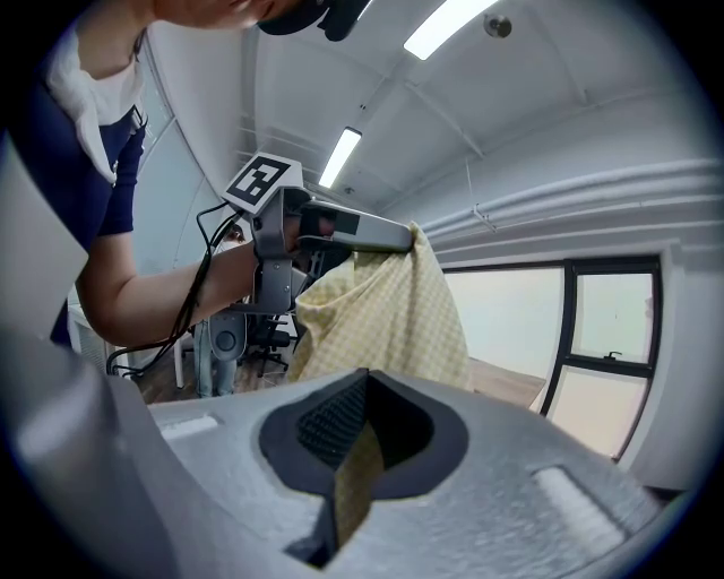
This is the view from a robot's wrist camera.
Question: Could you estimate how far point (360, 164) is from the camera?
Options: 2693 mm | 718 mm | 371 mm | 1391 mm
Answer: 2693 mm

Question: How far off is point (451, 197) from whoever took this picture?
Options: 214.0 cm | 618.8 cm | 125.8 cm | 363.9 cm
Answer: 214.0 cm

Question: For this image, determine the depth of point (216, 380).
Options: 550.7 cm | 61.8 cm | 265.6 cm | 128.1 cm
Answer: 128.1 cm

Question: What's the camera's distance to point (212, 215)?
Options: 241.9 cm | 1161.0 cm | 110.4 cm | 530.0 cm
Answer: 241.9 cm

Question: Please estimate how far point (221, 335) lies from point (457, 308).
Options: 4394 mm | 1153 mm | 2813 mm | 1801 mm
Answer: 2813 mm

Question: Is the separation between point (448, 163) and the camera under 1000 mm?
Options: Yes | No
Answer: No

